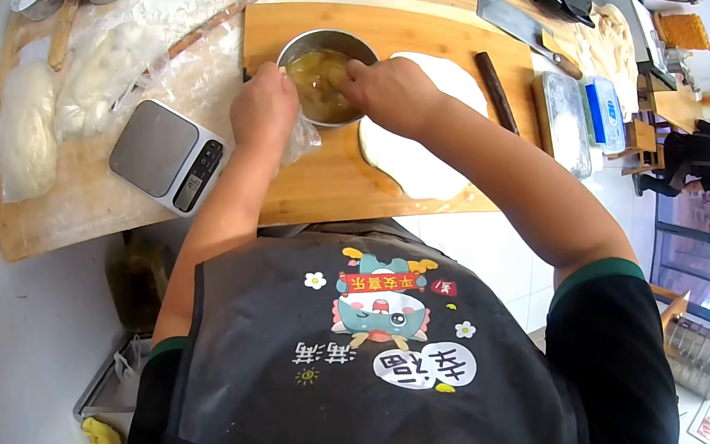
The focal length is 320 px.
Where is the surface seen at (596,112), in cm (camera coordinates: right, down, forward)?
(61.2, -30.1, 60.5)

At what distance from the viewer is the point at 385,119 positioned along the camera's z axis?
32.6 centimetres

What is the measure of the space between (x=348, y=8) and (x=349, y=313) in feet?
1.690

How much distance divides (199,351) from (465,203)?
1.657 feet

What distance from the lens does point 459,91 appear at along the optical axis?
52.6 cm

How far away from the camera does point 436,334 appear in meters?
0.229

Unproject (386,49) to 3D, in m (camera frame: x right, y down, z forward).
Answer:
(0.056, -0.304, 0.497)

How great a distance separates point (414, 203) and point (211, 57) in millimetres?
426

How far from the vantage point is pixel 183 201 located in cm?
43.4

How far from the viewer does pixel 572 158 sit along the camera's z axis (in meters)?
0.596

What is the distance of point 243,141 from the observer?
1.136ft

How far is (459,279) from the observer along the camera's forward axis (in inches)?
10.83

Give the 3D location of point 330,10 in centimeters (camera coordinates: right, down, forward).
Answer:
(-4.0, -37.6, 47.1)

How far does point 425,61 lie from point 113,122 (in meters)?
0.535

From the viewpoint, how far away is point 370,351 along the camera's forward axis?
204 mm

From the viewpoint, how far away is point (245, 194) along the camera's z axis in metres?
0.322

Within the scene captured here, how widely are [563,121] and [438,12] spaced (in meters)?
0.357
